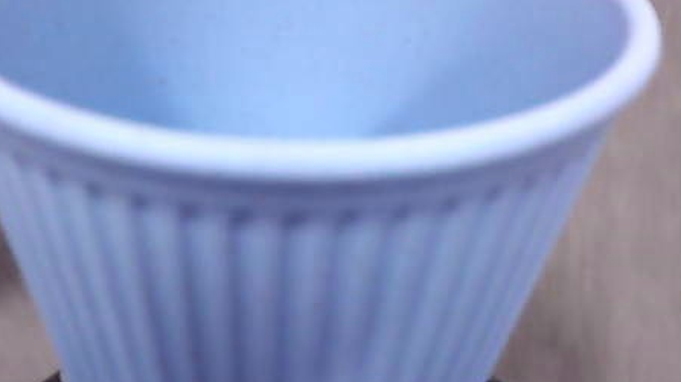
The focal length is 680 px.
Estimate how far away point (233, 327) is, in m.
0.06
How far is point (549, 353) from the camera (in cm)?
21.0
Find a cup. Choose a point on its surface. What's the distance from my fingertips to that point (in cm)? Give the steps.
Where the fingertips would meet: at (276, 372), depth: about 13.4 cm
Cup: at (287, 131), depth: about 11.6 cm
Ahead = object depth - fingertip depth = 11.6 - 13.4 = -1.8 cm
Right of the fingertips: about 0.2 cm
Down from the fingertips: about -4.4 cm
Distance = sqrt(ahead^2 + right^2 + down^2) = sqrt((-1.8)^2 + 0.2^2 + (-4.4)^2) = 4.8 cm
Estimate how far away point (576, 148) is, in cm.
5.6
